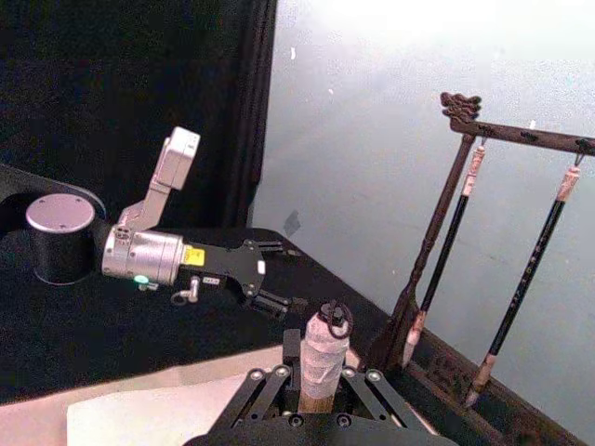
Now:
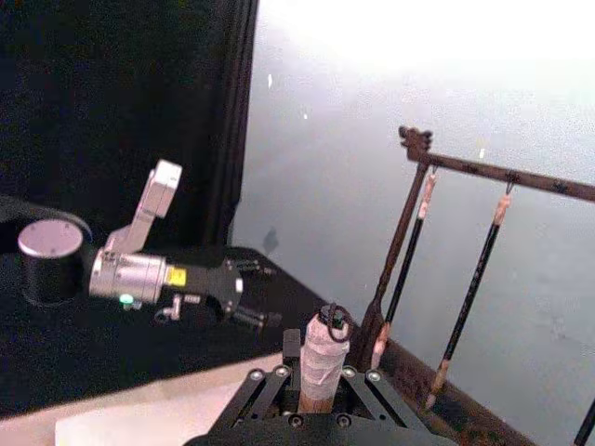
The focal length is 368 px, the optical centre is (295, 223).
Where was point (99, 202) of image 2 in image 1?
[118, 181]
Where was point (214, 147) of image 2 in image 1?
[235, 125]
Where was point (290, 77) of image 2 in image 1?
[316, 49]
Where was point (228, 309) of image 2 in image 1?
[249, 293]
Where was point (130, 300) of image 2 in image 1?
[145, 280]
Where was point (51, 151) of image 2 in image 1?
[70, 129]
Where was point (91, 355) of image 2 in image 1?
[107, 337]
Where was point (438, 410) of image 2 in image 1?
[481, 408]
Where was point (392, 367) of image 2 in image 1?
[427, 360]
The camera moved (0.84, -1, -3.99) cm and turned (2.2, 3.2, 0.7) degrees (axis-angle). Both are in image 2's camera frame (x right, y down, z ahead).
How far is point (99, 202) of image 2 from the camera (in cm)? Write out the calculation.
Same point in image 1: (118, 181)
Lens distortion: small
Corrected for the turn = (118, 181) rotated by (-2.2, -3.2, -0.7) degrees = (92, 197)
Parallax in x = 92 - 99 = -7 px, too small to triangulate
Estimated depth: about 96.9 cm
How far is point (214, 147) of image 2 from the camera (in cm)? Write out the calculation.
Same point in image 1: (235, 125)
Lens distortion: small
Corrected for the turn = (235, 125) rotated by (-2.2, -3.2, -0.7) degrees = (213, 140)
Parallax in y = 140 - 147 = -7 px, too small to triangulate
Estimated depth: about 107.3 cm
